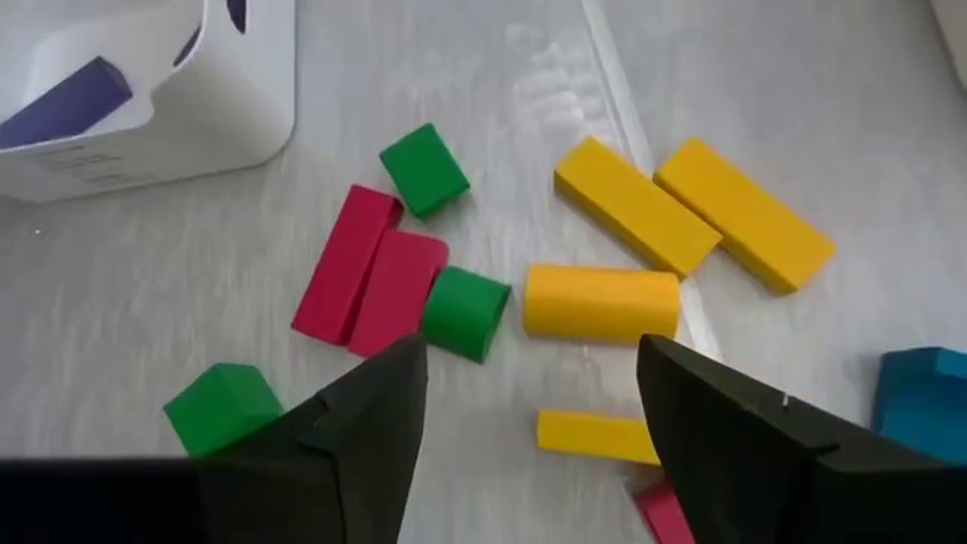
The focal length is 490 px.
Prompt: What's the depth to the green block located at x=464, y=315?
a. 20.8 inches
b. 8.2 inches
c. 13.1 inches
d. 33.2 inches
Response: b. 8.2 inches

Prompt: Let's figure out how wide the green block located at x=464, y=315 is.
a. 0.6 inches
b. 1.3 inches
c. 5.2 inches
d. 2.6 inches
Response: b. 1.3 inches

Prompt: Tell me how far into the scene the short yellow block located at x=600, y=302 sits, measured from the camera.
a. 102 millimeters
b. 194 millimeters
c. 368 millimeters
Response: b. 194 millimeters

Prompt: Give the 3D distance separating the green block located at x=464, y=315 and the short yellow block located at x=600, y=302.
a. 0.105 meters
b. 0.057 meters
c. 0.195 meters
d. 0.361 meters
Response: b. 0.057 meters

